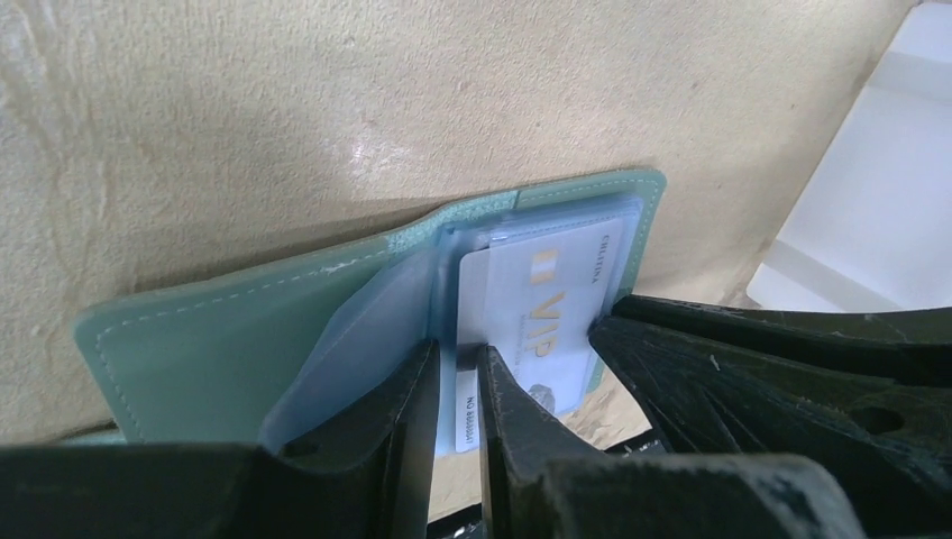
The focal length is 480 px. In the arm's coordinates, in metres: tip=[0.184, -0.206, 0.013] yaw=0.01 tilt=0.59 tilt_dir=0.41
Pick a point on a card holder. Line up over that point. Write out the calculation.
Card holder: pixel (197, 348)
Where the gripper would land: (457, 352)
Offset right in the image ≈ -0.064 m
Offset up in the image ≈ 0.032 m
Image right, in the arm's axes = (cos(yaw), sin(yaw)) = (cos(0.01), sin(0.01)) = (1.000, 0.010)
Image up, in the arm's axes = (-sin(yaw), cos(yaw)) = (-0.010, 1.000)
Move = offset right × image right + offset up × image up = -0.064 × (1.000, 0.010) + 0.032 × (-0.010, 1.000) = (-0.064, 0.031) m
New position = tip + move = (0.184, -0.206) + (-0.064, 0.031) = (0.120, -0.175) m
Distance to move = √((-0.064)² + 0.031²) = 0.071 m
Lined up before the move (within 0.02 m)? 0.071 ≥ 0.02, so no
